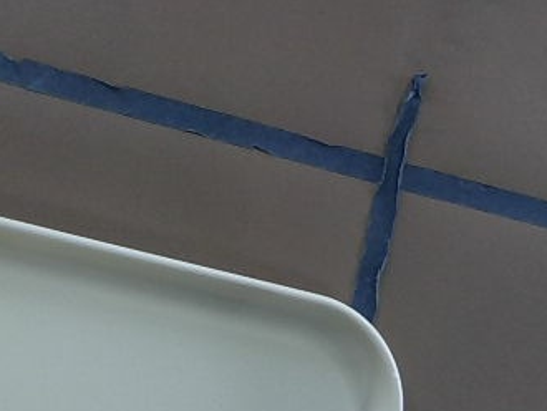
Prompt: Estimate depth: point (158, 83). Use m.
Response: about 0.266 m

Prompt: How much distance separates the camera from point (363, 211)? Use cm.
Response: about 26.9 cm

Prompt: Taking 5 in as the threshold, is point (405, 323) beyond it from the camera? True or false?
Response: true

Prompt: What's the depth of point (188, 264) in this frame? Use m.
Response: about 0.249 m

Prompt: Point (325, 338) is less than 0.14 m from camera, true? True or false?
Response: false

